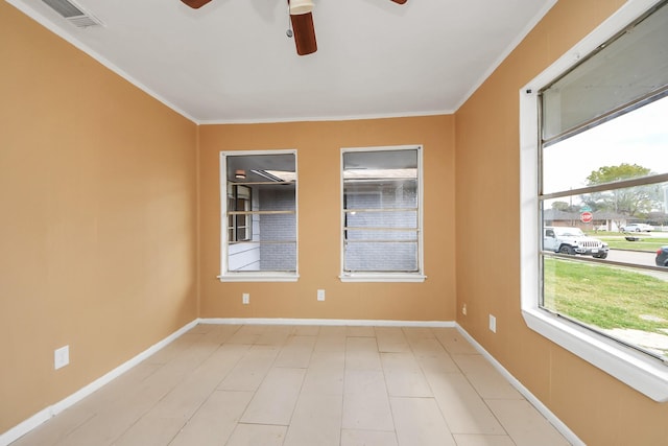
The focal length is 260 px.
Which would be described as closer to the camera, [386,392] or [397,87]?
[386,392]

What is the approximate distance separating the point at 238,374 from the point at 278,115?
2.78 meters

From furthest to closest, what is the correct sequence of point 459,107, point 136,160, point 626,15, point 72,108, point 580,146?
1. point 459,107
2. point 136,160
3. point 72,108
4. point 580,146
5. point 626,15

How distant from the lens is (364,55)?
205cm

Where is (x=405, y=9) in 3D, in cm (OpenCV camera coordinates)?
(45, -133, 160)

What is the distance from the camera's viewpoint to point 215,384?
2.02 m

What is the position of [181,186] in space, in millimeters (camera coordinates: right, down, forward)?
(-1784, -426, 2998)

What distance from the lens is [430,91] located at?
263cm

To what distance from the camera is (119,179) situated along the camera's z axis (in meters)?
2.21

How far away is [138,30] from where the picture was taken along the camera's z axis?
1776 millimetres

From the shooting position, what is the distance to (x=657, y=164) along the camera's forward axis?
3.71ft

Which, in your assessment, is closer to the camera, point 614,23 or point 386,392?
point 614,23

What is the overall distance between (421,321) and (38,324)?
3332 millimetres

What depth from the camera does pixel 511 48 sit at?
6.37 ft

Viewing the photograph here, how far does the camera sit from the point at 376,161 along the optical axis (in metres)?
3.30

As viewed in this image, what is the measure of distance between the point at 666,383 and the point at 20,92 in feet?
11.5

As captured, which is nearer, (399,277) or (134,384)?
(134,384)

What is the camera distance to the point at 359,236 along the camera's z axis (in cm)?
332

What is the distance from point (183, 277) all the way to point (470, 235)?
326 centimetres

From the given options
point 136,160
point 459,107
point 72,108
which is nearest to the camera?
point 72,108

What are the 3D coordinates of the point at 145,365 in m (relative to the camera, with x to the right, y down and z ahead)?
(-1.71, 1.29, 2.33)

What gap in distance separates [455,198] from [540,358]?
1828 mm

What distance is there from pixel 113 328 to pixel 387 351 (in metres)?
2.43
